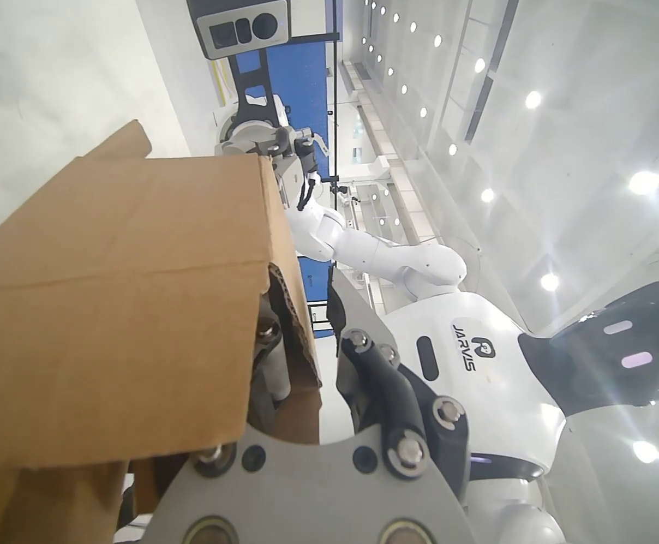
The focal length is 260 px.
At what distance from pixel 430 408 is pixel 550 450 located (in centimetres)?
44.9

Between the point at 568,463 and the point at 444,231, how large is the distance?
4.183 meters

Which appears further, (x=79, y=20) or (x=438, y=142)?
(x=438, y=142)

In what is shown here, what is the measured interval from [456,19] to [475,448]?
255.87 inches

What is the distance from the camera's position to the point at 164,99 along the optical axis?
0.478 m

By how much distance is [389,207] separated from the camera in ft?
21.759

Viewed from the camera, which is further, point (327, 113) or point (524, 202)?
point (524, 202)

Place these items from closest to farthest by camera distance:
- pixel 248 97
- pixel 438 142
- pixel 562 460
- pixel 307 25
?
pixel 248 97 < pixel 307 25 < pixel 562 460 < pixel 438 142

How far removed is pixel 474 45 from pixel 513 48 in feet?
2.472

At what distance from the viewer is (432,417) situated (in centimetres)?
7.0

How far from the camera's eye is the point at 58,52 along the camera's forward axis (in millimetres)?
242

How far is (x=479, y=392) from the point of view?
35.0cm

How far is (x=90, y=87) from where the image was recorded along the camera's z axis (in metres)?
0.295

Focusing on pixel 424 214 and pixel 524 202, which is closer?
pixel 524 202

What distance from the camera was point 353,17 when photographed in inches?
247.89

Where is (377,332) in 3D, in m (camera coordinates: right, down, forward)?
(0.018, 0.022, 0.098)

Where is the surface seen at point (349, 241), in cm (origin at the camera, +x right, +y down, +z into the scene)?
(4.5, -6.7, 58.2)

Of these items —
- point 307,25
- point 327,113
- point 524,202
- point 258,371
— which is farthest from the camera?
point 524,202

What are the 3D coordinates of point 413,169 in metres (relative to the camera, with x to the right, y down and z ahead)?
(2.013, -2.455, 6.388)

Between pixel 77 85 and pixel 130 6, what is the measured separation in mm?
222

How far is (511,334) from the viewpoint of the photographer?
42.2cm

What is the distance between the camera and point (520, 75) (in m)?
3.746

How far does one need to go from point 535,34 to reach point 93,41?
5.287 meters
